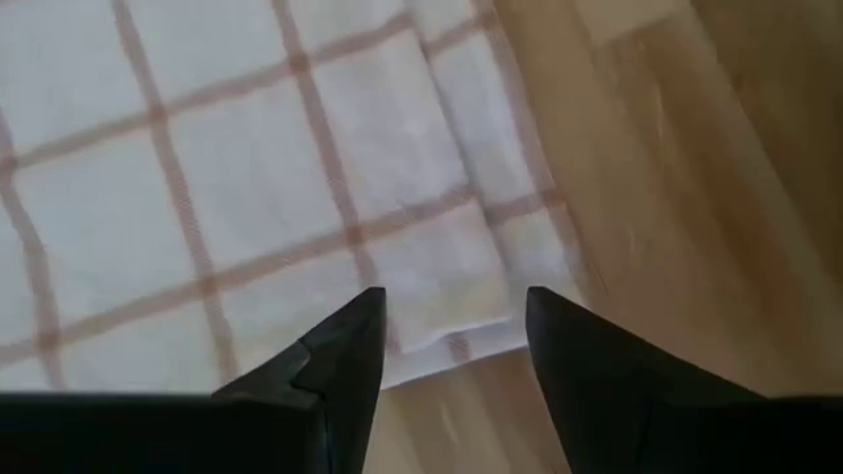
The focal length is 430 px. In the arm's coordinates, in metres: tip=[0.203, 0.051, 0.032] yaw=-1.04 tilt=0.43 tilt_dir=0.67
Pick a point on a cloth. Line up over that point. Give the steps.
Cloth: at (270, 152)
Where the gripper would land: (458, 296)
Gap right in the picture ≈ -0.072 m
Gap up in the picture ≈ 0.055 m
Picture right, in the arm's axes = (cos(yaw), sin(yaw)) = (cos(-1.04), sin(-1.04)) = (0.506, -0.862)
Picture up, in the arm's axes = (-sin(yaw), cos(yaw)) = (0.862, 0.506)
Move = gap right × picture right + gap up × picture up = -0.072 × (0.506, -0.862) + 0.055 × (0.862, 0.506) = (0.011, 0.090) m
Goal = tip + move = (0.203, 0.051) + (0.011, 0.090) = (0.214, 0.141) m
Distance to move = √(0.011² + 0.090²) = 0.091 m
Already lined up (within 0.02 m)? 0.091 ≥ 0.02, so no
